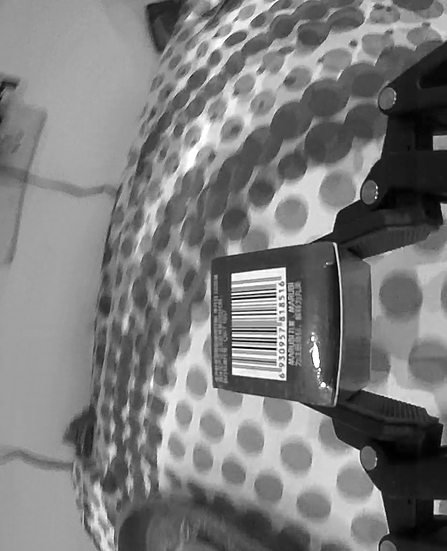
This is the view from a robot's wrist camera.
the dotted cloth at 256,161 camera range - 23.0 centimeters
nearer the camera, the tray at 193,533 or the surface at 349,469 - The surface at 349,469
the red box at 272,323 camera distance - 9.0 centimeters
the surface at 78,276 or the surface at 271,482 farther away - The surface at 78,276
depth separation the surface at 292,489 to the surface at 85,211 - 17.5 centimeters
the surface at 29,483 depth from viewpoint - 33.6 centimeters
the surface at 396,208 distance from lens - 6.9 centimeters
